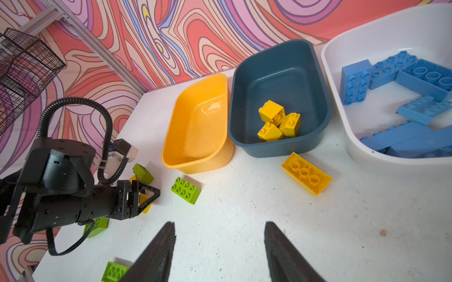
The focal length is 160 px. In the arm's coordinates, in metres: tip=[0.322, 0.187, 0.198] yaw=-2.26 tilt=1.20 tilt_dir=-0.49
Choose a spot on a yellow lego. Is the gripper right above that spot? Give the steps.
Yellow lego: pixel (311, 178)
Where the gripper would land: (276, 256)
Error right in the image ≈ 0.076 m
Error up in the image ≈ 0.082 m
Image right, in the arm's axes = (cos(yaw), sin(yaw)) = (cos(-2.26), sin(-2.26)) = (-0.636, -0.772)
Image up, in the arm's axes = (-sin(yaw), cos(yaw)) = (0.772, -0.636)
Move = error right × image right + error up × image up = 0.076 × (-0.636, -0.772) + 0.082 × (0.772, -0.636) = (0.015, -0.111) m
New position = tip + move = (0.322, 0.187) + (0.015, -0.111) = (0.337, 0.076) m
Length of the move = √(0.015² + (-0.111)²) = 0.112 m
Lined up (within 0.02 m)? 0.112 ≥ 0.02, so no
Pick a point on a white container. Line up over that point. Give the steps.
White container: pixel (391, 34)
Where the gripper would land: (276, 256)
Error right in the image ≈ 0.271 m
Error up in the image ≈ 0.279 m
Image right, in the arm's axes = (cos(yaw), sin(yaw)) = (cos(-2.26), sin(-2.26)) = (-0.636, -0.772)
Image up, in the arm's axes = (-sin(yaw), cos(yaw)) = (0.772, -0.636)
Move = error right × image right + error up × image up = 0.271 × (-0.636, -0.772) + 0.279 × (0.772, -0.636) = (0.043, -0.387) m
New position = tip + move = (0.322, 0.187) + (0.043, -0.387) = (0.365, -0.200) m
Length of the move = √(0.043² + (-0.387)²) = 0.389 m
Lined up to begin with (within 0.02 m)? 0.389 ≥ 0.02, so no
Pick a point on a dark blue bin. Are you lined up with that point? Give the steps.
Dark blue bin: pixel (280, 75)
Where the gripper would land: (276, 256)
Error right in the image ≈ 0.098 m
Error up in the image ≈ 0.342 m
Image right, in the arm's axes = (cos(yaw), sin(yaw)) = (cos(-2.26), sin(-2.26)) = (-0.636, -0.772)
Image up, in the arm's axes = (-sin(yaw), cos(yaw)) = (0.772, -0.636)
Move = error right × image right + error up × image up = 0.098 × (-0.636, -0.772) + 0.342 × (0.772, -0.636) = (0.202, -0.293) m
New position = tip + move = (0.322, 0.187) + (0.202, -0.293) = (0.524, -0.106) m
Length of the move = √(0.202² + (-0.293)²) = 0.356 m
Lined up (within 0.02 m)? 0.356 ≥ 0.02, so no
